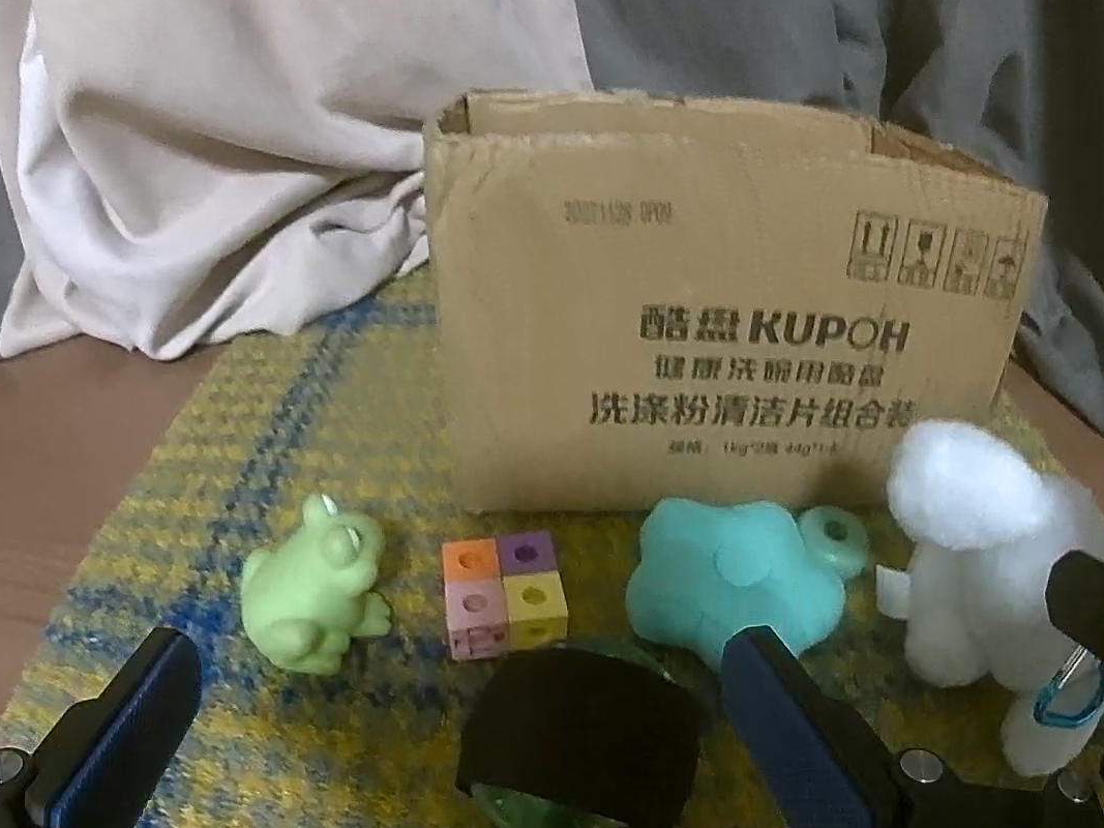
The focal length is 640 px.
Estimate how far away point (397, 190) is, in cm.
45.5
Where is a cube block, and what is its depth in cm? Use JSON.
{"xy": [517, 589], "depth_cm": 21.0}
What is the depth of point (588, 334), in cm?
20.3
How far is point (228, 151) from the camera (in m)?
0.384
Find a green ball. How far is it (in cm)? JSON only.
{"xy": [552, 816], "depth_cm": 12.6}
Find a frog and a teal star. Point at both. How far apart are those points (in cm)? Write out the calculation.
Frog: at (319, 588), depth ≈ 20.3 cm
Teal star: at (738, 588), depth ≈ 19.5 cm
Difference across the image ≈ 13.9 cm
Depth difference = 20.3 - 19.5 = 0.8 cm
Distance = √(difference across the image² + depth difference²) = √(13.9² + 0.8²) = 13.9 cm
